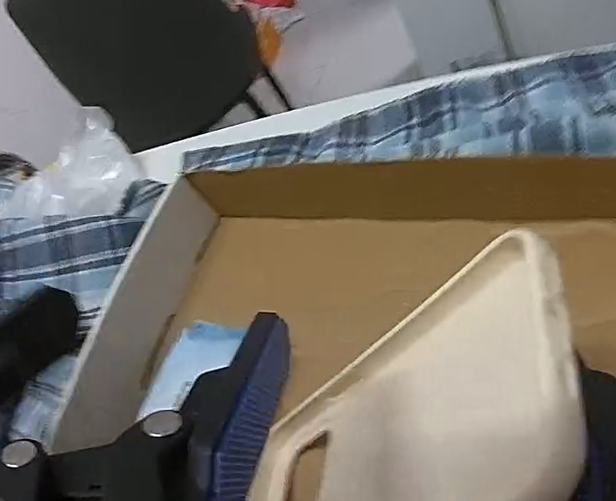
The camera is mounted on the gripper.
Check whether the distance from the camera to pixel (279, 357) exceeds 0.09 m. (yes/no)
yes
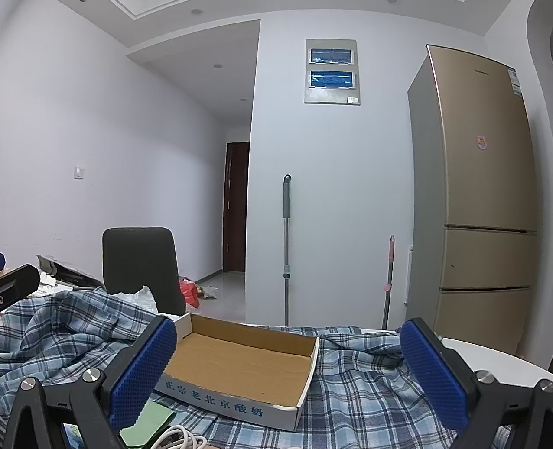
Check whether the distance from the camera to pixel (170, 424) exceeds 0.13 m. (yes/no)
yes
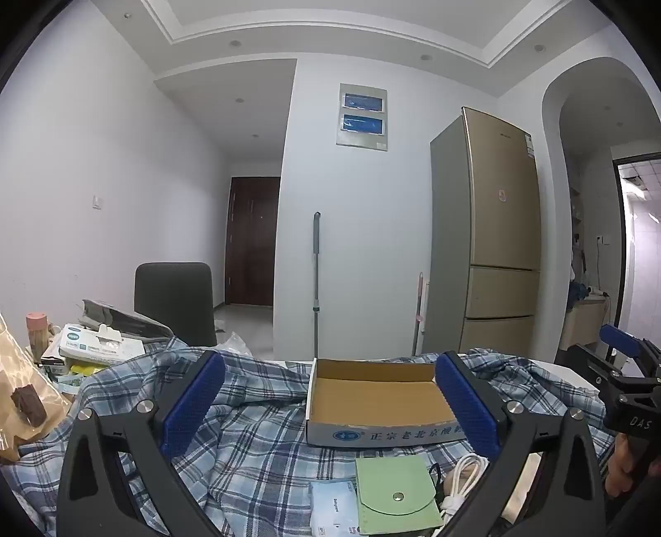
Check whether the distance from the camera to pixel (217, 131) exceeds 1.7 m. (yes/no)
yes
